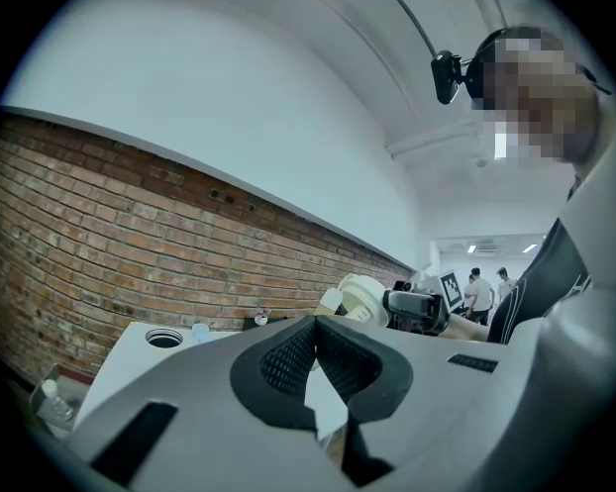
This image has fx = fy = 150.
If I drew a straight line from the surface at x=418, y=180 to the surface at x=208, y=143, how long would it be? 328.2 centimeters
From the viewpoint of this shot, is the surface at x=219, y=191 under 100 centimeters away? yes
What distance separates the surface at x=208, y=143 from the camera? 45.0 centimeters
